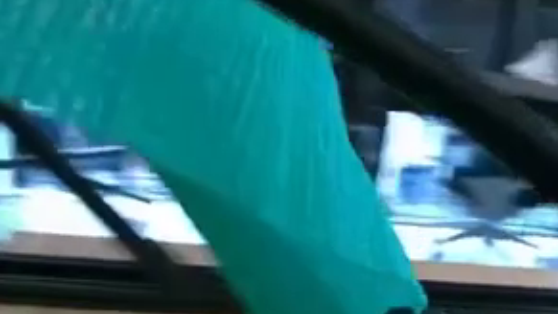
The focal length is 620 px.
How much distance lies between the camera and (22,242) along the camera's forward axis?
65.3 centimetres

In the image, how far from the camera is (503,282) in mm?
667

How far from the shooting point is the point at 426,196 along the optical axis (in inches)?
111.58

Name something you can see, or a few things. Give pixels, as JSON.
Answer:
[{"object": "bandage", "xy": [140, 133]}]

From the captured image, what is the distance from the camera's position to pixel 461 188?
9.265 ft

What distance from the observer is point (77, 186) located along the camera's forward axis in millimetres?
556

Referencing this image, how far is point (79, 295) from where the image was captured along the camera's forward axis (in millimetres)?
556

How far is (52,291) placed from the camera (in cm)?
55.6
